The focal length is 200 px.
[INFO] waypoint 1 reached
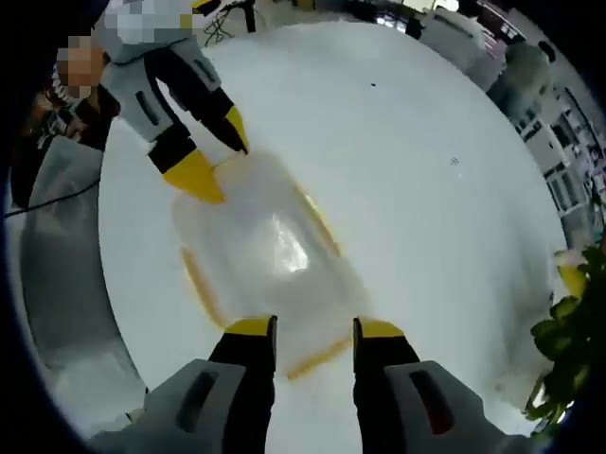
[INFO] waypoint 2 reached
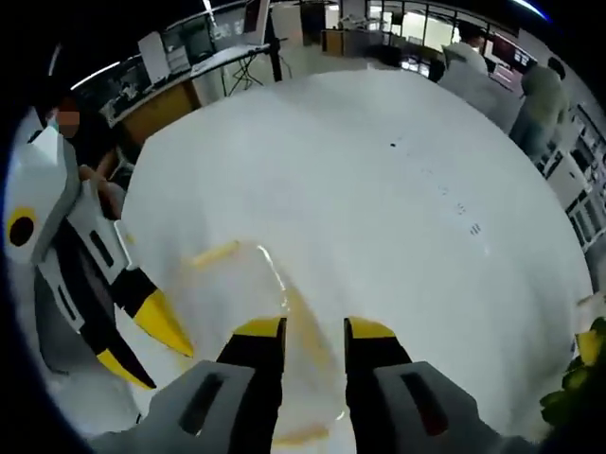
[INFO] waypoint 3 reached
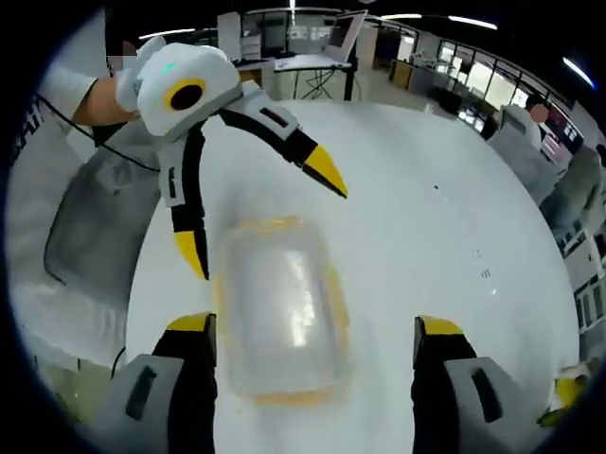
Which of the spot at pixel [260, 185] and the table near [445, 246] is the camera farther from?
spot at pixel [260, 185]

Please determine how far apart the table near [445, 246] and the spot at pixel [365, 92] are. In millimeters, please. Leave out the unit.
3540

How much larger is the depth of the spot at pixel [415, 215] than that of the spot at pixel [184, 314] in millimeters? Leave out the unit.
106

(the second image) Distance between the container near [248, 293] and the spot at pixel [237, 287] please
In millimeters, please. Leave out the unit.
17

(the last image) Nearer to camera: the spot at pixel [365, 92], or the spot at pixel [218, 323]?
spot at pixel [218, 323]

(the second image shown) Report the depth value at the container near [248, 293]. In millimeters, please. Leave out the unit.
216

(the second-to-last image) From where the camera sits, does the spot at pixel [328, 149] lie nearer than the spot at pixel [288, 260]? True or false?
false

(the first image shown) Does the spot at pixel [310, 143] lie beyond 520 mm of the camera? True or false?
false

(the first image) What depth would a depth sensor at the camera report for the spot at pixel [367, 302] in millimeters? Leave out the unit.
201

